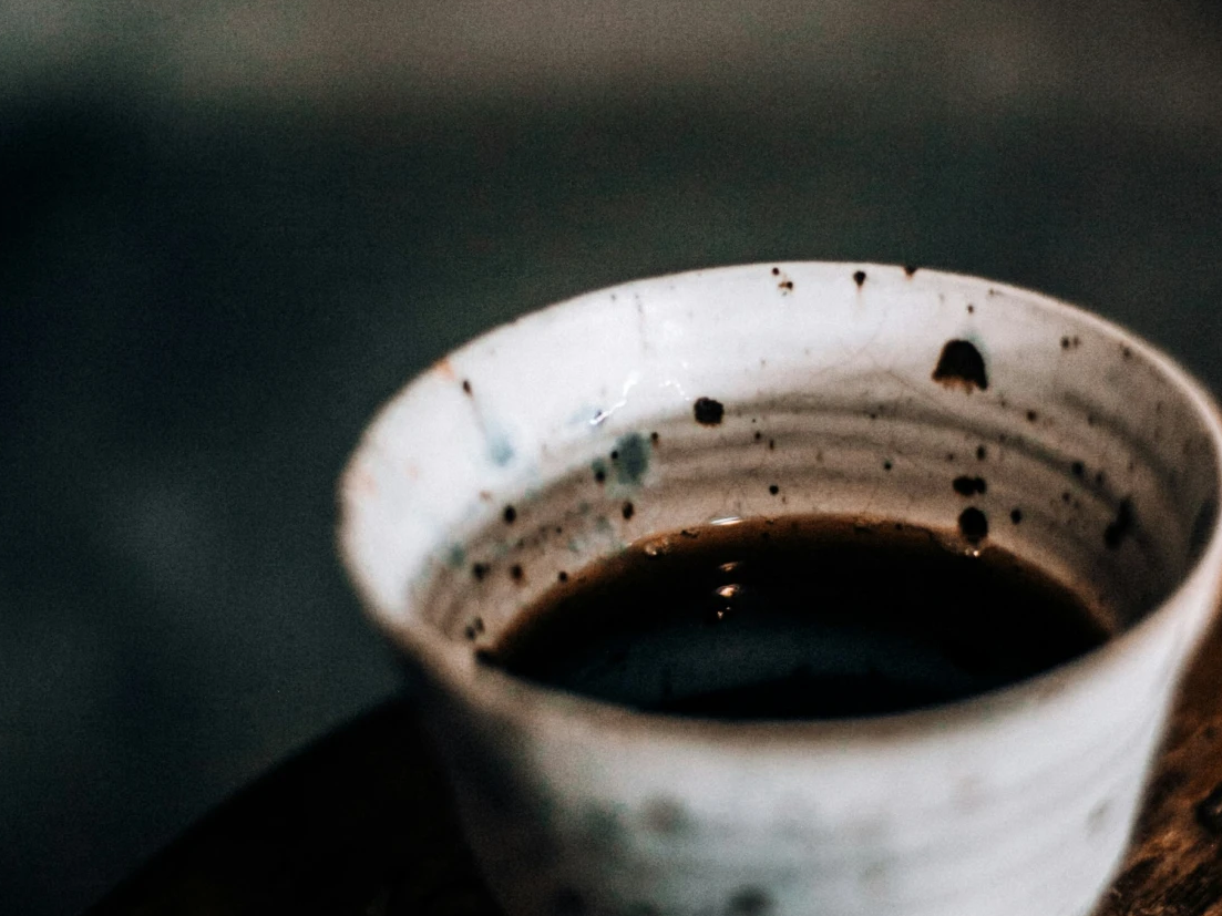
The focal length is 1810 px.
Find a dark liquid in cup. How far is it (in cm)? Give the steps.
Location: (800, 621)
Edges: (503, 637), (1091, 616)
Size in the image = sqrt((1091 - 503)**2 + (637 - 616)**2) = 588 px
Real size ~ 7.0 cm
Distance = focal length * real size / size in the image = 1810 * 7.0 / 588 = 21.5 cm
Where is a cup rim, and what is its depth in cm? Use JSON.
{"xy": [798, 733], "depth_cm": 15.2}
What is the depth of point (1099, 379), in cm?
20.6
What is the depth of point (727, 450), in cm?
23.0
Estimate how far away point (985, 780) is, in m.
0.157
